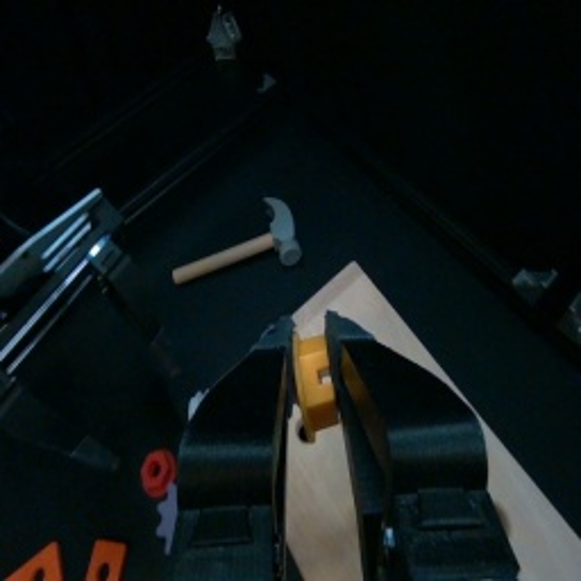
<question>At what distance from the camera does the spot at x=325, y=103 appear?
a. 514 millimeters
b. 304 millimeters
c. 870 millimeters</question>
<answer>a. 514 millimeters</answer>
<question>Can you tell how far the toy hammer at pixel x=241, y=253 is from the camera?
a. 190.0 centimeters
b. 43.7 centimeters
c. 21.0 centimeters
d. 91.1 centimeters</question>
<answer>b. 43.7 centimeters</answer>
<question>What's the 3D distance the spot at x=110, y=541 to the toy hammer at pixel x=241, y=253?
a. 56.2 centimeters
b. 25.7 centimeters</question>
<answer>b. 25.7 centimeters</answer>
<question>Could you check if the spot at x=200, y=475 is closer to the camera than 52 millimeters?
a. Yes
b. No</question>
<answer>b. No</answer>
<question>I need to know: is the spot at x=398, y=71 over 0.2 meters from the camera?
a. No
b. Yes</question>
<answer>b. Yes</answer>
